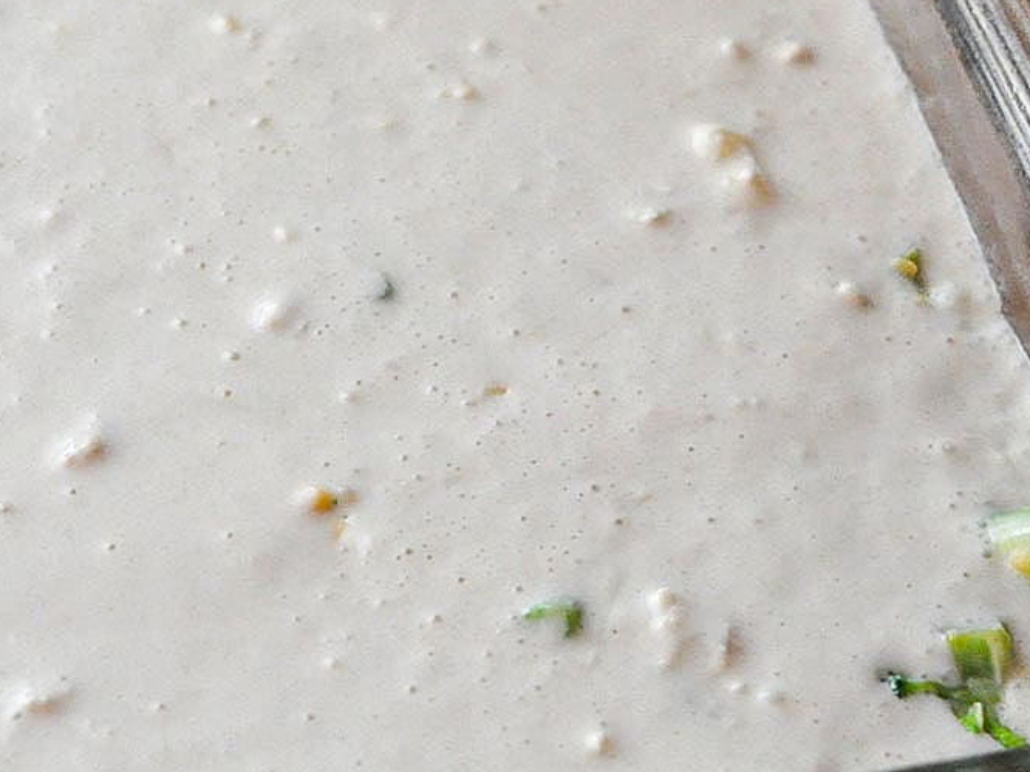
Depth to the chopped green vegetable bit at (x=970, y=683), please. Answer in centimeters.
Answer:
Approximately 42.7 cm.
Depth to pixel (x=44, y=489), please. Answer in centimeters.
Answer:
Approximately 44.0 cm.
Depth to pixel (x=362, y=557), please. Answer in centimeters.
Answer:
Approximately 43.5 cm.
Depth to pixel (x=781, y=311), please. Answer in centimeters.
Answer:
Approximately 46.1 cm.
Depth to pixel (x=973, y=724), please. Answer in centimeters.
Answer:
Approximately 42.3 cm.
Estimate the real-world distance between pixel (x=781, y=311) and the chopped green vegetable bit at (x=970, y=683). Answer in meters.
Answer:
The distance is about 0.058 m.
